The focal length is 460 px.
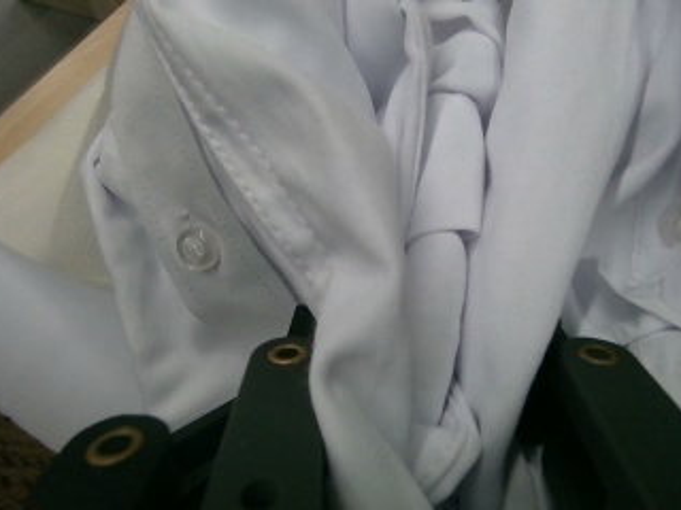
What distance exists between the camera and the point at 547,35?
0.251 feet

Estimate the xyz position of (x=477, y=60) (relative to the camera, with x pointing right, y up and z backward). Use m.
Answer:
(0.026, 0.036, -0.085)

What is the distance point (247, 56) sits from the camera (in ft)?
0.261

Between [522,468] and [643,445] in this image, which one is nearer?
[643,445]

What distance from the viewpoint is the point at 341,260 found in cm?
7.9

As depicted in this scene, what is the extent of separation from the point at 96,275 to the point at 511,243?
0.338 m

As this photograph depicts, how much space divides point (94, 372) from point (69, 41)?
165.1 cm

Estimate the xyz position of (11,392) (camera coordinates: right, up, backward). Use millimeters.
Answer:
(-213, -89, -310)

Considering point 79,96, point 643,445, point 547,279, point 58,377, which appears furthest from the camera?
point 79,96

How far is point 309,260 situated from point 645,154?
64 millimetres

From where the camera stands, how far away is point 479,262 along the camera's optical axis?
0.253 ft

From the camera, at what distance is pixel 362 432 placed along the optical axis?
6.2cm

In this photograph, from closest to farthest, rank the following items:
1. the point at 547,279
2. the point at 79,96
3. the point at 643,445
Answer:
the point at 643,445 < the point at 547,279 < the point at 79,96

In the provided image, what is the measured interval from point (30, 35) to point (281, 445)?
2025mm

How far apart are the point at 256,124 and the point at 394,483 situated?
6.2 cm

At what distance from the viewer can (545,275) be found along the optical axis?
0.241ft

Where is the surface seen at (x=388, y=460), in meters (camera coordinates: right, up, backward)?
(0.007, -0.028, -0.062)

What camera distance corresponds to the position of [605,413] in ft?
0.191

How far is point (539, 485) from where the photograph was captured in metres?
0.075

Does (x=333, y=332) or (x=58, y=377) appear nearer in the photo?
(x=333, y=332)

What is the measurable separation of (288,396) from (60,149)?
430 mm

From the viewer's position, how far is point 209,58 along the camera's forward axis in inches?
3.18

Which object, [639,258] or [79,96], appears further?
[79,96]
